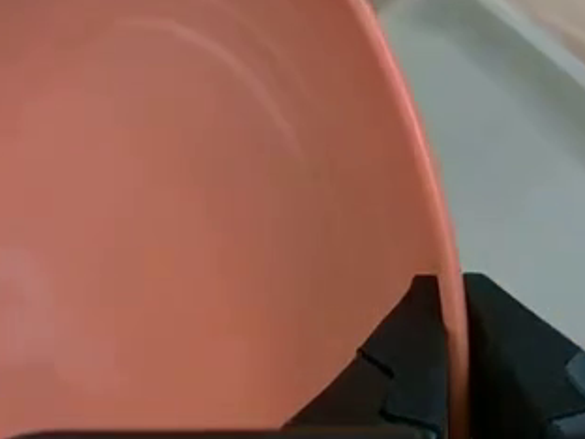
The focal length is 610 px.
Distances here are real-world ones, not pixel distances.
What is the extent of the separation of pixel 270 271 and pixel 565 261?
0.659ft

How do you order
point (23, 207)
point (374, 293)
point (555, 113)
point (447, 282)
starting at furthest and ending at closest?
point (555, 113) → point (23, 207) → point (374, 293) → point (447, 282)

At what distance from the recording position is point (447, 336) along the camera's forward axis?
0.078 metres

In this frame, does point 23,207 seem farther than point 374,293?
Yes

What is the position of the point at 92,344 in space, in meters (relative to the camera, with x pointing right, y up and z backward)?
(-0.051, -0.032, -0.169)

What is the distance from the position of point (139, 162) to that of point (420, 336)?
4.23 inches

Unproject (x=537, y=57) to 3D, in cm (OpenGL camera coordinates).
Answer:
(14.6, 9.7, -34.2)

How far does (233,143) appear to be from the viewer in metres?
0.148

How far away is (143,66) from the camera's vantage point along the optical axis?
161 millimetres

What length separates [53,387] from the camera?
0.172 metres

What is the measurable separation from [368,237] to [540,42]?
0.278m

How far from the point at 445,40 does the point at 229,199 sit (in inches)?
12.53

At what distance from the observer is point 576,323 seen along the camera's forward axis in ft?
0.887

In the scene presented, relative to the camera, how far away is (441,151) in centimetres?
37.5

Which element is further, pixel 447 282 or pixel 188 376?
pixel 188 376

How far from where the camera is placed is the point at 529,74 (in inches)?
13.84

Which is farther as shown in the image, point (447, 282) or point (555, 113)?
point (555, 113)

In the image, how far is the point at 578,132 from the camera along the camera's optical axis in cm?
31.3

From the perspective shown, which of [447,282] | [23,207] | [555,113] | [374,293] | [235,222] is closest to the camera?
[447,282]

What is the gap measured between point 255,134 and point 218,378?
5.9 cm

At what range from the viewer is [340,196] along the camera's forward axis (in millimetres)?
126

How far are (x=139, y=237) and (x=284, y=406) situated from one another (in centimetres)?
5.8

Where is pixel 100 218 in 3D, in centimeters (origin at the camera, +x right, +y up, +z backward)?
(-5.0, 0.1, -17.1)
